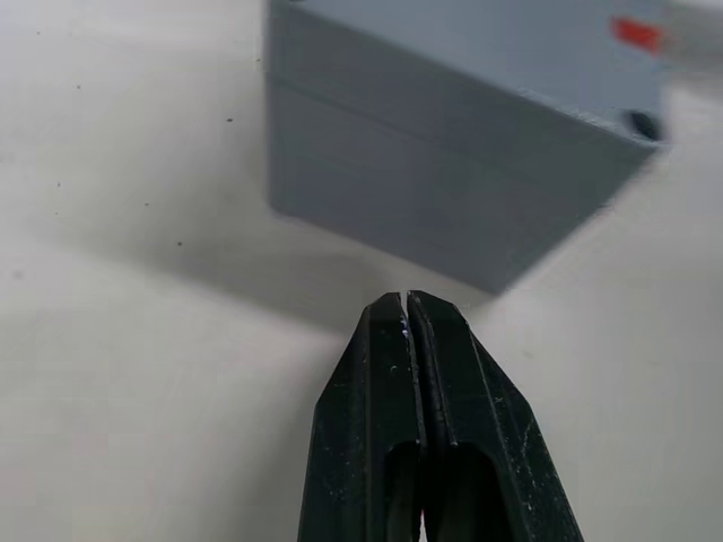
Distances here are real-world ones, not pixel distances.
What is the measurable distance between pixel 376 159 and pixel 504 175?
0.97 inches

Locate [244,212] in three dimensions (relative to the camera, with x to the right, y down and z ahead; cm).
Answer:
(-3.0, -1.4, 11.2)

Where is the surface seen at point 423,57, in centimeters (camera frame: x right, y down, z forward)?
(0.9, -3.3, 6.8)

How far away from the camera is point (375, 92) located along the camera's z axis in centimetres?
7.4

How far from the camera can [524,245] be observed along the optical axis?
0.314 feet

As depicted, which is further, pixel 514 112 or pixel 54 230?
pixel 54 230

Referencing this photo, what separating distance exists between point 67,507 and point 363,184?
8.2 cm

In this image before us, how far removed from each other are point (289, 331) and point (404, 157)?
45 millimetres

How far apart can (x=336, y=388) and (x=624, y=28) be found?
8.9 cm

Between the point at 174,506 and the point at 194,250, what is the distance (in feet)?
0.177

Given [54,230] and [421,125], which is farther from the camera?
[54,230]

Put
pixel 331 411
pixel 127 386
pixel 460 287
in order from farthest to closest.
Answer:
1. pixel 460 287
2. pixel 127 386
3. pixel 331 411

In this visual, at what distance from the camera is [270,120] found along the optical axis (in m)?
0.088

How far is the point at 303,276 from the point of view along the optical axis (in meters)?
0.107

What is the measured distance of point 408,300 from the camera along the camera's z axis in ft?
0.305

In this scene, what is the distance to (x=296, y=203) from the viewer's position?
11.0 cm

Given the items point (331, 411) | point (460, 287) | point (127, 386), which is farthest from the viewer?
point (460, 287)

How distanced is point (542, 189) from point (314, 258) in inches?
2.15

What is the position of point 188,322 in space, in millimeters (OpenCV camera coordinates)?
(-38, 11, 96)

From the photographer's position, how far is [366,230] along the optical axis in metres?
0.110

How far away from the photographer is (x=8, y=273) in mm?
94

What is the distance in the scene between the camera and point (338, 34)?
6.8 cm

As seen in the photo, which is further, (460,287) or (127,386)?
(460,287)
